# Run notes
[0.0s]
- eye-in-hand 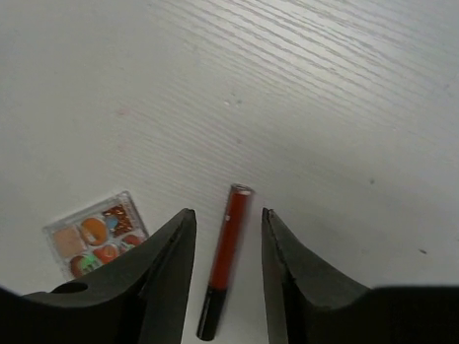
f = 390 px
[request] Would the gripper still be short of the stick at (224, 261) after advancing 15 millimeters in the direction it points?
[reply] Yep.
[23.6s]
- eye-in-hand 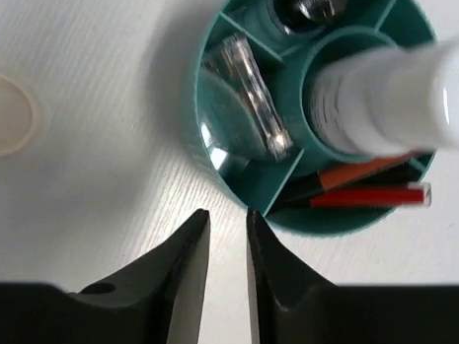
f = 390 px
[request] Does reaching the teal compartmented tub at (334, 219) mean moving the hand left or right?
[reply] Right, judging by the image.
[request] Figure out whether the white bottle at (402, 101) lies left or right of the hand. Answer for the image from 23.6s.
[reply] Looks like right.
